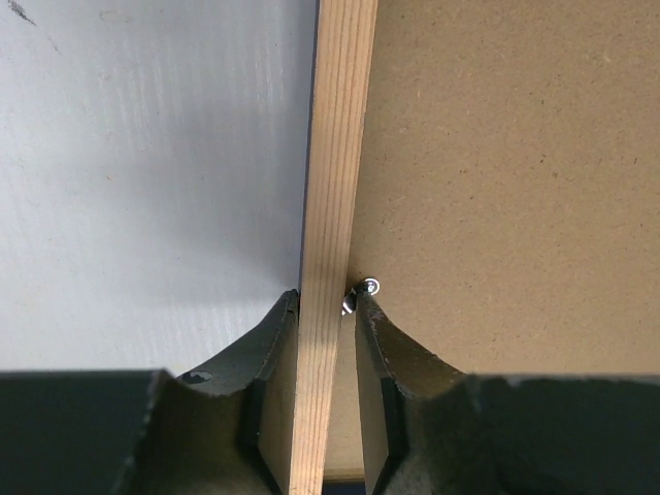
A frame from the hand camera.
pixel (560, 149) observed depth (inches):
5.2
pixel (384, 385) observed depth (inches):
2.8
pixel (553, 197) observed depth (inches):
5.5
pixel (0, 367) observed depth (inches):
6.5
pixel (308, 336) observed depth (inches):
5.2
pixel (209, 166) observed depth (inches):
5.3
